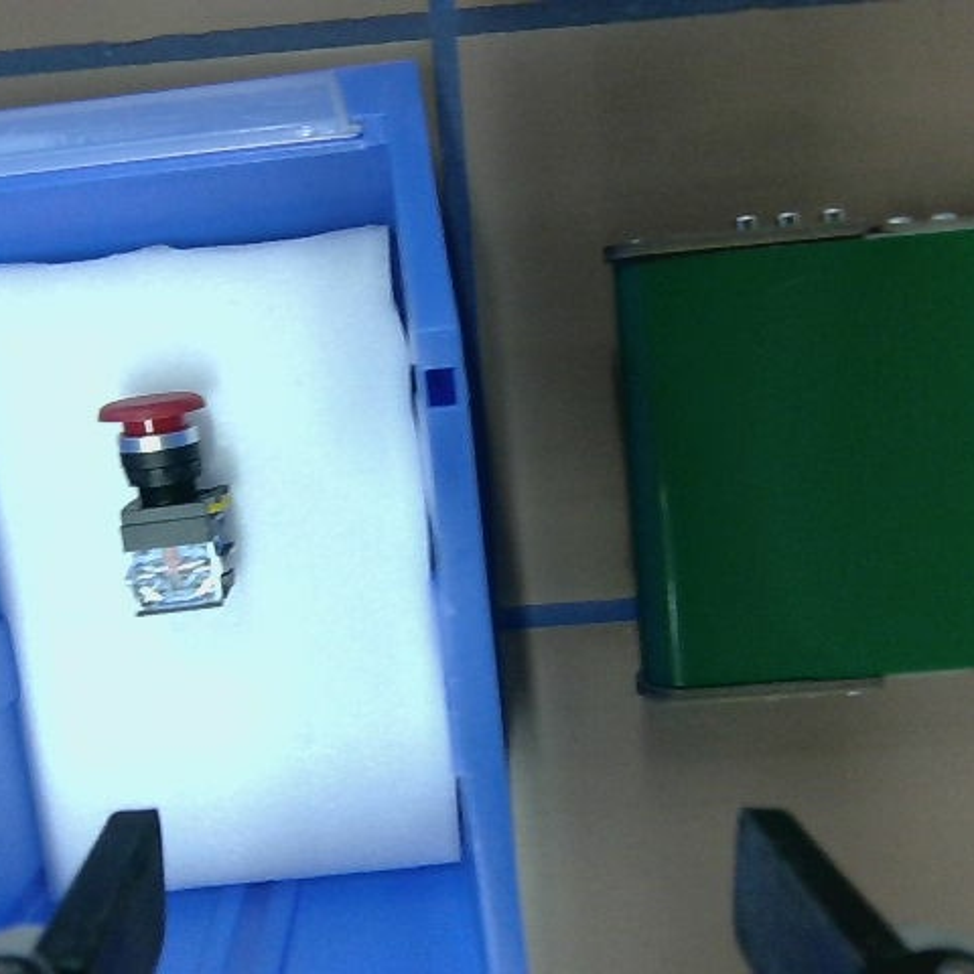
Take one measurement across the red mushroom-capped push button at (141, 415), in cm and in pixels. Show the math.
Physical size ≈ 3.2 cm
Edge pixels: (100, 419), (193, 410)
Size in the image = √((193 − 100)² + (419 − 410)²) = 93 px
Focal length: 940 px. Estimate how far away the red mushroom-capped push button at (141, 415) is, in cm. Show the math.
Distance from the camera = focal length × physical size / size in the image = 940 × 3.2 / 93 = 32.3 cm
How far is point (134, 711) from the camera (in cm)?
37.6
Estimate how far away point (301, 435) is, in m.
0.356
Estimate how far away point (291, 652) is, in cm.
36.9
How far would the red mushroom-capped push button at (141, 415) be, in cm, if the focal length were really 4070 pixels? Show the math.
Distance from the camera = focal length × physical size / size in the image = 4070 × 3.2 / 93 = 140.0 cm
